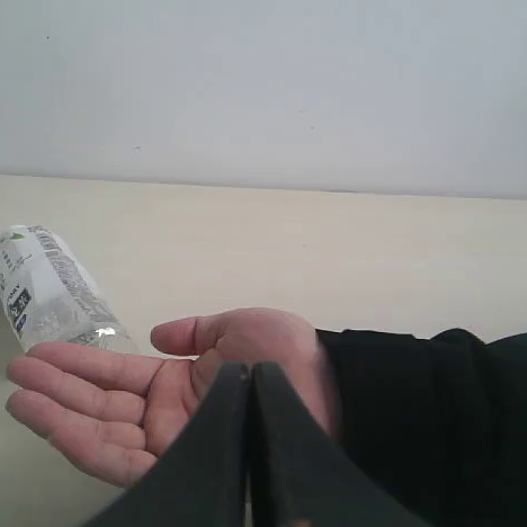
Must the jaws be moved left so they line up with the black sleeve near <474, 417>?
No
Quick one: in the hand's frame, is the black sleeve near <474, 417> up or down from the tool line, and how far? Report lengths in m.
Move 0.069 m down.
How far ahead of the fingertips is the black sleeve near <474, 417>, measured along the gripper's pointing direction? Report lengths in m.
0.083 m from the fingertips.
